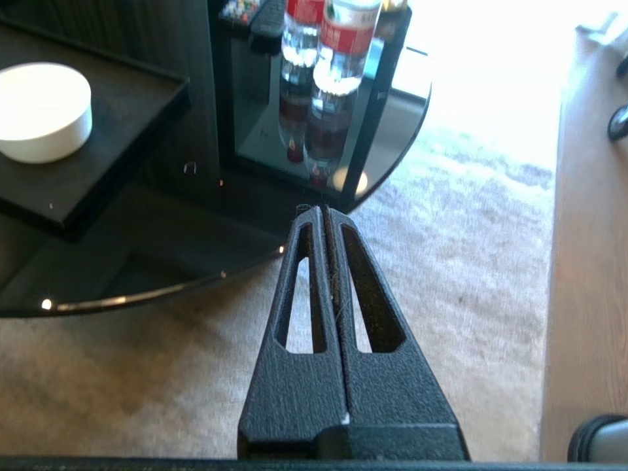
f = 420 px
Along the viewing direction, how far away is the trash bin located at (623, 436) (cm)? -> 74.6cm
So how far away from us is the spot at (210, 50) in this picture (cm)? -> 58.5cm
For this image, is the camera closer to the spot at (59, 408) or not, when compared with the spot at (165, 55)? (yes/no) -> no
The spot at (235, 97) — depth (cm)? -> 53.8cm
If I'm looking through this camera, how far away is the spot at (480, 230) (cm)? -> 103.2cm
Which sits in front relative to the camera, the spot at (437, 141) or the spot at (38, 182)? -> the spot at (38, 182)
